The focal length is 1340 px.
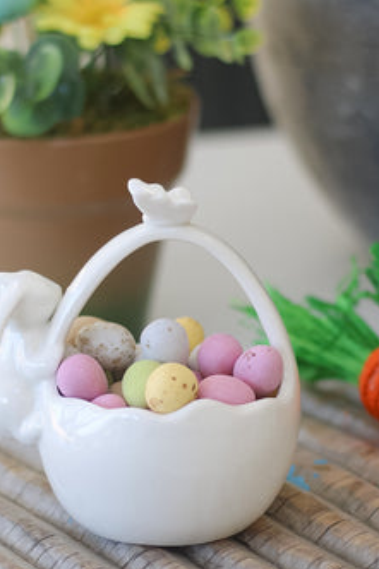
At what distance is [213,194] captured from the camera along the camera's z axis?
120 cm

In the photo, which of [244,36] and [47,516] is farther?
[244,36]

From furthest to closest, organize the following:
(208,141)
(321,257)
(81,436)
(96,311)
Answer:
(208,141) → (321,257) → (96,311) → (81,436)

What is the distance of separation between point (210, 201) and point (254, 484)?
2.06ft

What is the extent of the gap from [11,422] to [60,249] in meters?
0.25

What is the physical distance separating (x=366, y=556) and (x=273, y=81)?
19.1 inches

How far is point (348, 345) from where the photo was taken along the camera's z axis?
0.75 meters

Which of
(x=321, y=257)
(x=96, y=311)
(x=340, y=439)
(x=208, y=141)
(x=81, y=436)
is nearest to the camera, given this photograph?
(x=81, y=436)

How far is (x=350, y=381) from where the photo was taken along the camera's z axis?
2.45ft

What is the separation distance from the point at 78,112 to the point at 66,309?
0.24m

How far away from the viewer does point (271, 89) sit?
993mm

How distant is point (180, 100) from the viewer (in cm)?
87

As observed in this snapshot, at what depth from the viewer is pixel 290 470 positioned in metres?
0.67

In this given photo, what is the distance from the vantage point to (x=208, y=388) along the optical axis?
1.86ft

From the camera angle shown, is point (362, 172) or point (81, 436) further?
point (362, 172)

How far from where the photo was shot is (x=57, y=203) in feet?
2.63

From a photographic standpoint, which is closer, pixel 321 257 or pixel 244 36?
pixel 244 36

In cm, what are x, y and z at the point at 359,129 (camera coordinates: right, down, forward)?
(12, -11, 92)

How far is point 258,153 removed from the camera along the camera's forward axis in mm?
1329

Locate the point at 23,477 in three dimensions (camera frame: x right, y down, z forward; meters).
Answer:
(-0.08, 0.09, 0.65)

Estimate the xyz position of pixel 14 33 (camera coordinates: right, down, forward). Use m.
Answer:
(-0.11, -0.16, 0.84)

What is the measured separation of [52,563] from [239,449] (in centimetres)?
9

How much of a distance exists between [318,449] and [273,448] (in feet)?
0.44
